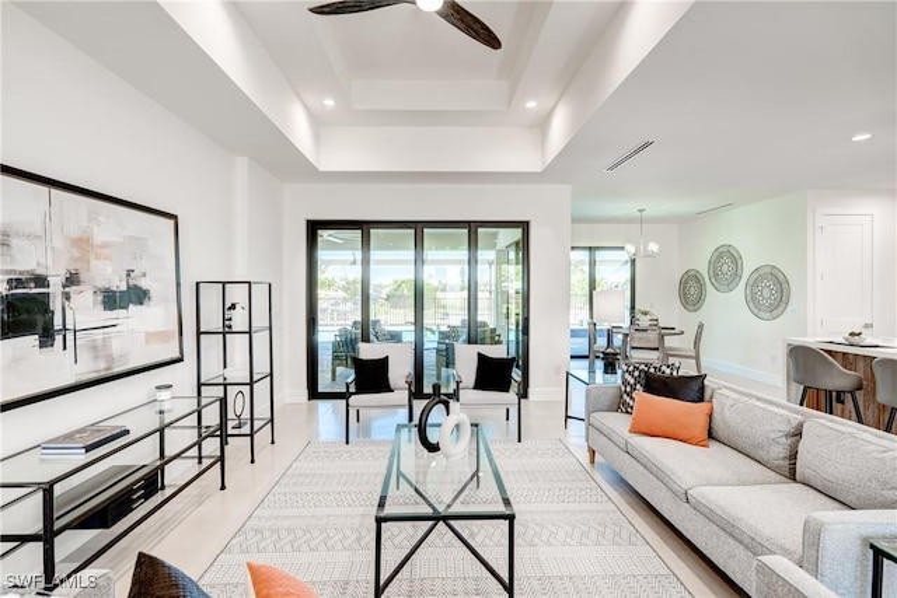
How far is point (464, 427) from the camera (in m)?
2.473
